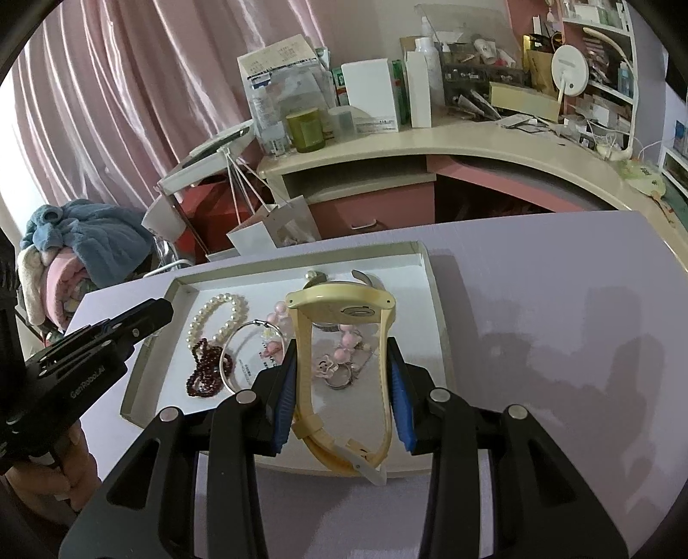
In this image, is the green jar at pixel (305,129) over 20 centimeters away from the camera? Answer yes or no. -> yes
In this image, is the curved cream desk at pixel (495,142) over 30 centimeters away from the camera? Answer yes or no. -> yes
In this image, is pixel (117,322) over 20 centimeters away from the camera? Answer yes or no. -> no
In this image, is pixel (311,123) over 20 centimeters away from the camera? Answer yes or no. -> yes
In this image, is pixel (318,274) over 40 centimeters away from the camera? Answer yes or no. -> no
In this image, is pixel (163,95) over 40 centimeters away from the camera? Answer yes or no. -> yes
